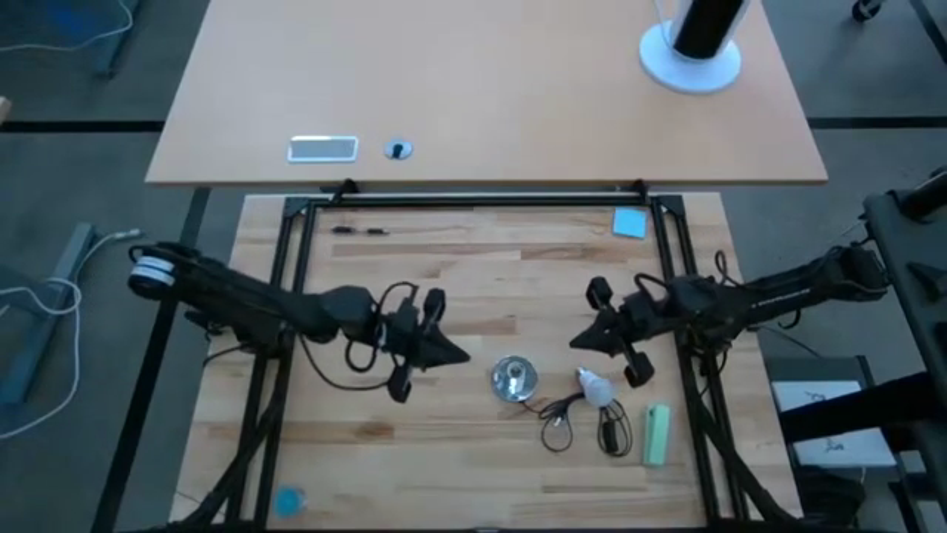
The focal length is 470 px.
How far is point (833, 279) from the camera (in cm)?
71.8
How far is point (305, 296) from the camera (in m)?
0.76
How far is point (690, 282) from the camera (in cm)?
71.8
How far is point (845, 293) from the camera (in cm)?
74.4
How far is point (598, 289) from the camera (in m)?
0.79
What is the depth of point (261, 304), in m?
0.71
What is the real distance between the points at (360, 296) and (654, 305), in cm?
47.6
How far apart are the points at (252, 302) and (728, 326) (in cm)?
83.2
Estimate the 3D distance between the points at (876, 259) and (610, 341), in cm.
44.5
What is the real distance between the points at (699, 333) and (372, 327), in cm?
62.2
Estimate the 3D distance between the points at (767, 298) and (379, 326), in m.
0.62
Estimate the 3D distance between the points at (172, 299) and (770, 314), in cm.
98.5
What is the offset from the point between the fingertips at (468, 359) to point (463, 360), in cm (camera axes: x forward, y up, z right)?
-0.5, -0.1, -0.7
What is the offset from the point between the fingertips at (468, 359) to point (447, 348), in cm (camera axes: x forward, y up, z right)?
0.2, 1.6, -3.3
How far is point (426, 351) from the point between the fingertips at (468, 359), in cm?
6.8
